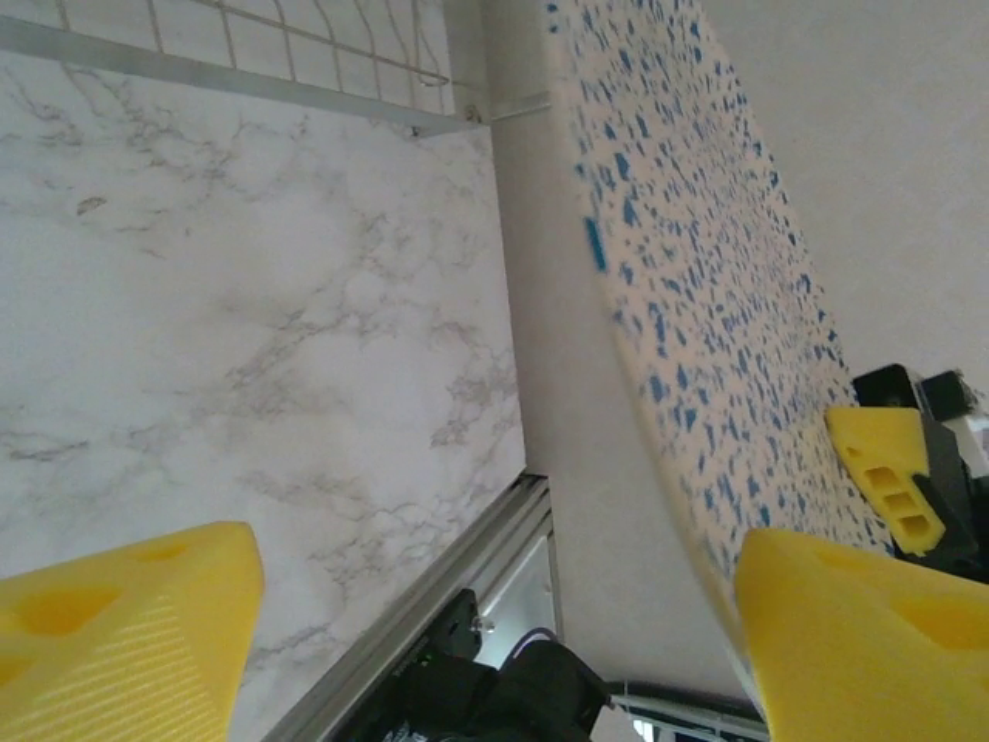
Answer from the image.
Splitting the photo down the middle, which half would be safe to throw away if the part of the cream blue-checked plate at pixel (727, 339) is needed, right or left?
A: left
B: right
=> A
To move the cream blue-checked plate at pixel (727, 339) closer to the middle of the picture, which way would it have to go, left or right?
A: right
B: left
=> B
